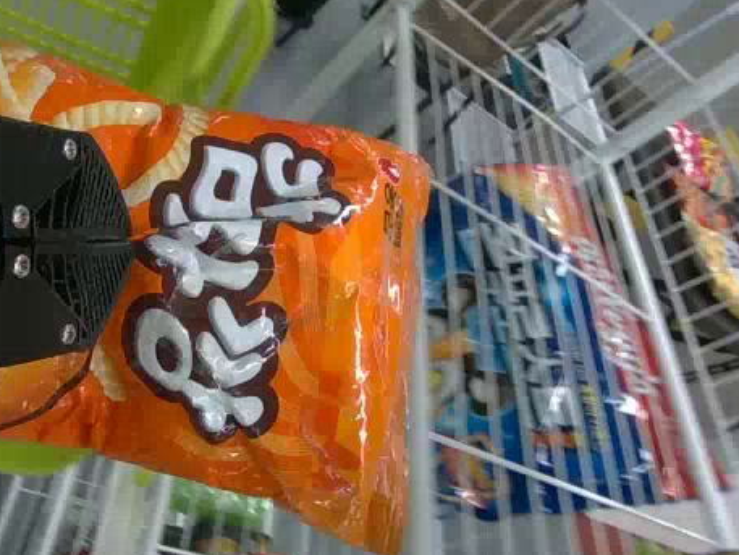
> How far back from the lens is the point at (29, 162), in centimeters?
12.6 centimeters
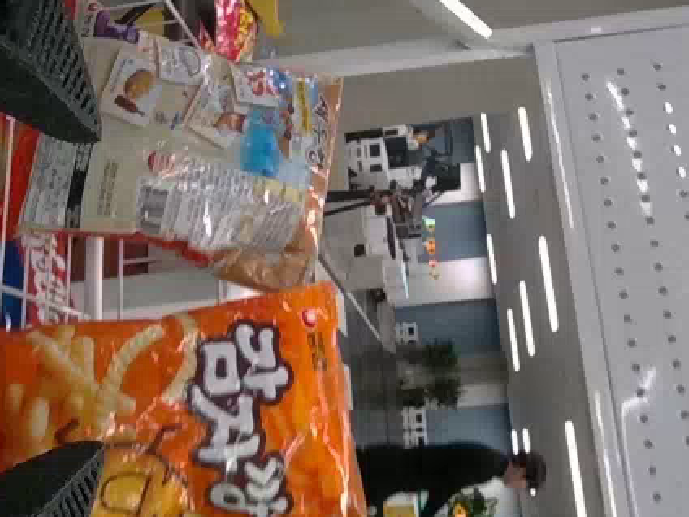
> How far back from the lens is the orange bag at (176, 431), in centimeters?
35.0 centimeters
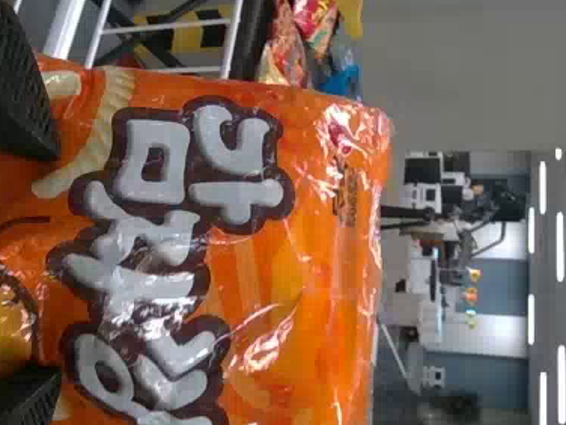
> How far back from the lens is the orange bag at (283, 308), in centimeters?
16.7 centimeters
